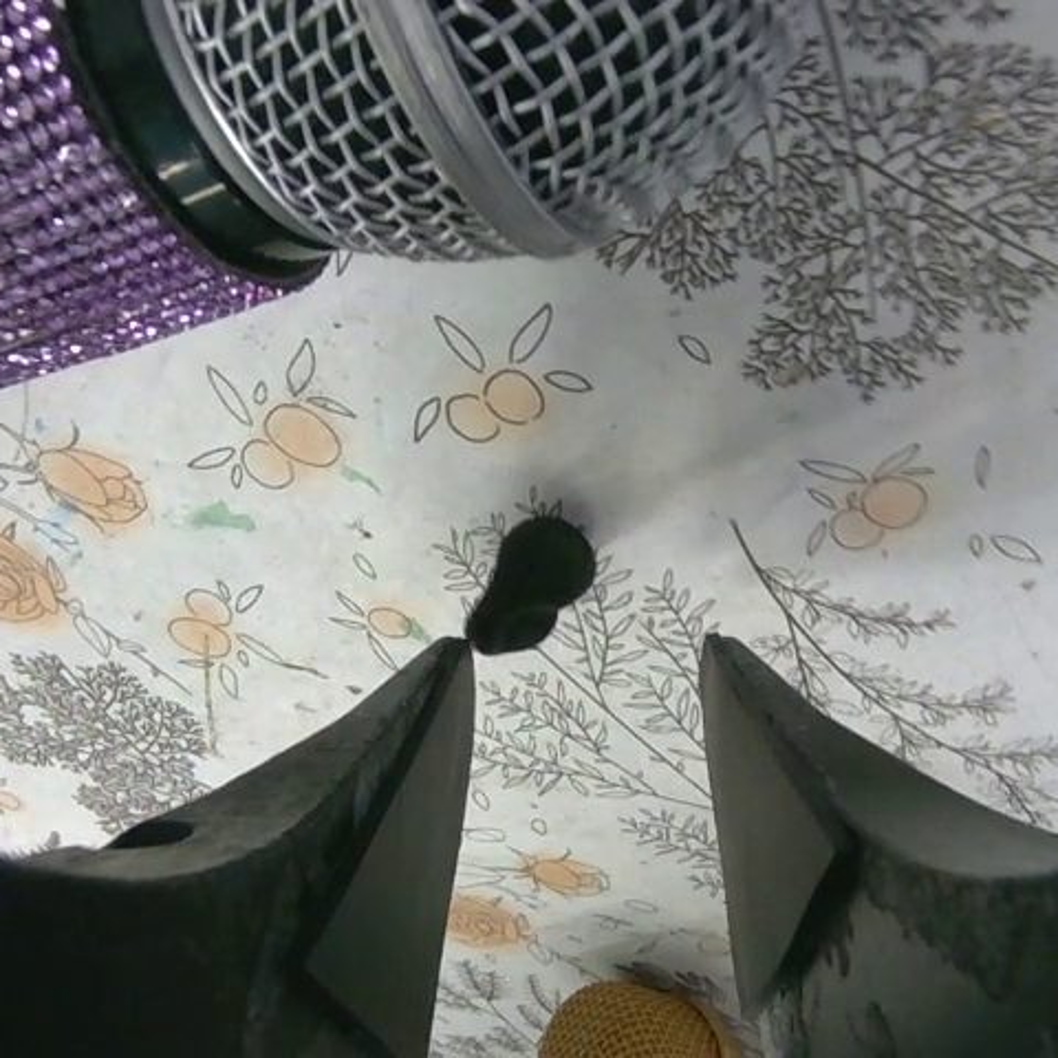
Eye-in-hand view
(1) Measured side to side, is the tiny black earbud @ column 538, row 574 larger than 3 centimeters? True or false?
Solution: False.
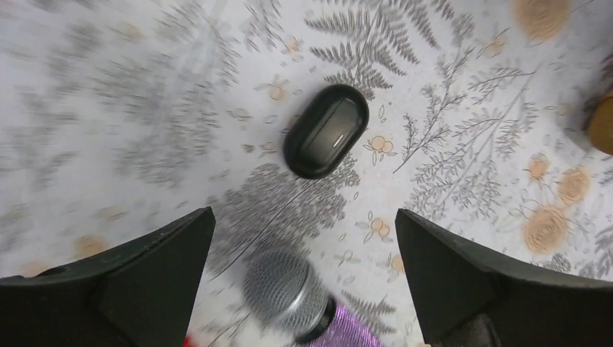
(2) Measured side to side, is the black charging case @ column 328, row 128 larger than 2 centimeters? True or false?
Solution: True.
